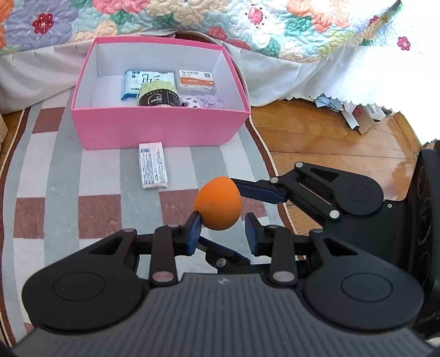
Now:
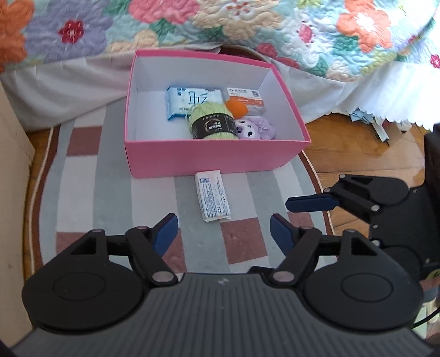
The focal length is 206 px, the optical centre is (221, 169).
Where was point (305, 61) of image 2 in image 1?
[255, 41]
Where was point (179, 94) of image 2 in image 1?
[133, 76]
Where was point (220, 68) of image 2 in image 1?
[171, 51]
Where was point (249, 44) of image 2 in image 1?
[199, 29]
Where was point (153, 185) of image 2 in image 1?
[101, 156]
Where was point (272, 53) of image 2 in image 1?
[222, 35]
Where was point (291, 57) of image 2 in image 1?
[240, 39]
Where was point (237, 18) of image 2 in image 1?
[185, 4]
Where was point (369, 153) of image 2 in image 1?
[336, 138]
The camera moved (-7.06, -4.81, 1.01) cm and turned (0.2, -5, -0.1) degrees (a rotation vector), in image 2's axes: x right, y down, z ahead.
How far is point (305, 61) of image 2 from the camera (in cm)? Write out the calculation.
Match in image 1: (255, 41)
Lens distortion: too large to triangulate
Estimated depth ~ 37.2 cm
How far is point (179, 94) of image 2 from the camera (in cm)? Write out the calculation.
Match in image 1: (133, 76)
Lens distortion: too large to triangulate
Estimated depth ~ 38.8 cm
